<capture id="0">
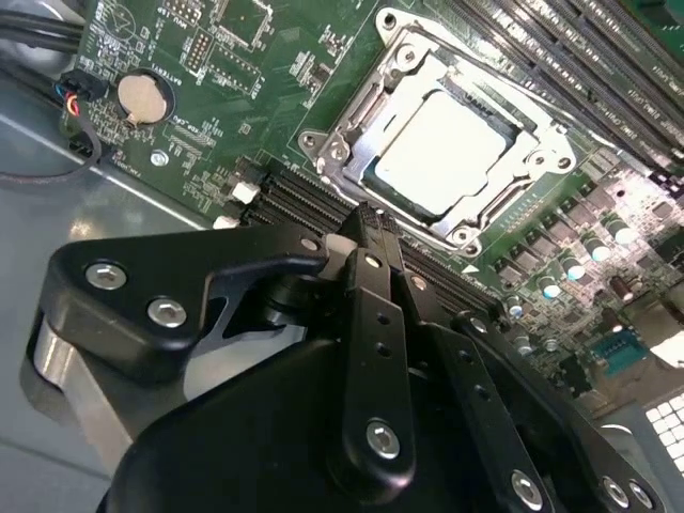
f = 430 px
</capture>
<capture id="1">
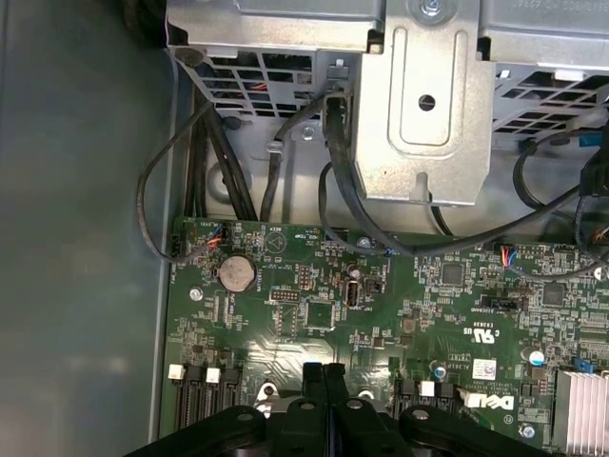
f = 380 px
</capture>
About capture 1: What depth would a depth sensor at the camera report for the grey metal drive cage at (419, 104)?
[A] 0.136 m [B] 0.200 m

A

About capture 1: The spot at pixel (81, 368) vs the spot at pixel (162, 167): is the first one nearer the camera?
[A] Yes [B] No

A

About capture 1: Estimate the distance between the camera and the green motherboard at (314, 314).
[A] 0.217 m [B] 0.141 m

A

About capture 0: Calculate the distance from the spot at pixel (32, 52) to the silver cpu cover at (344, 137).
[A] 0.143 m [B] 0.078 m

A

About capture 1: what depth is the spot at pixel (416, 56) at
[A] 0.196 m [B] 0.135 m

B

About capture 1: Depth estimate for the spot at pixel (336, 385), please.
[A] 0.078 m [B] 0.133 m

B

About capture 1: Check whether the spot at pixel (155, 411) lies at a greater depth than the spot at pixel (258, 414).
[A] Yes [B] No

A

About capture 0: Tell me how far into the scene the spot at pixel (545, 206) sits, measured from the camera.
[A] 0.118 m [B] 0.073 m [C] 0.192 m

C

